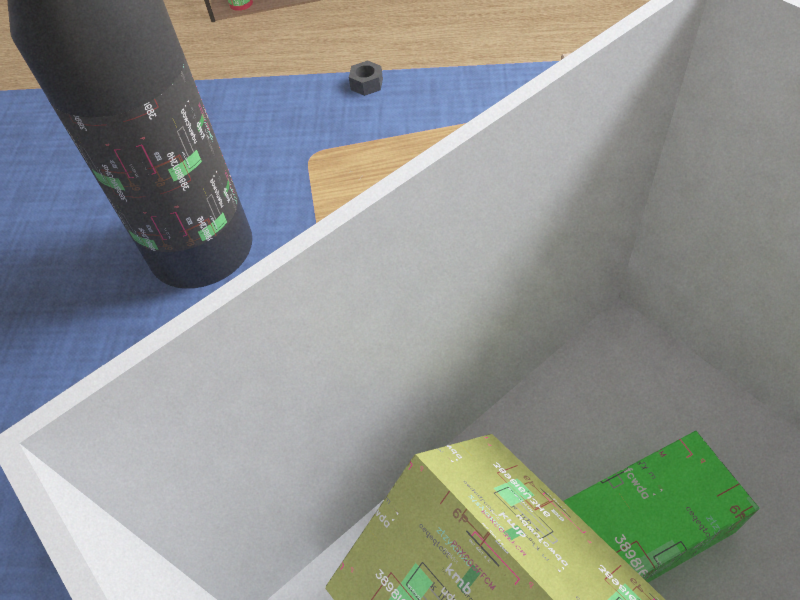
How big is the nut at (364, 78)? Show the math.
Actual size ≈ 2.7 cm
Opposite edges: (349, 80), (382, 76)
Size in pixels = √((382 − 349)² + (80 − 76)²) = 33 px
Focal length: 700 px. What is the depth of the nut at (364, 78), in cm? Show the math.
Depth = focal length × actual size / size in pixels = 700 × 2.7 / 33 = 57.3 cm
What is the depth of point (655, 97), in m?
0.305
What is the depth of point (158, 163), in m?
0.396
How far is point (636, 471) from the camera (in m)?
0.343
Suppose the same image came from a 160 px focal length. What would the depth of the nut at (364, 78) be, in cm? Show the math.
Depth = focal length × actual size / size in pixels = 160 × 2.7 / 33 = 13.1 cm
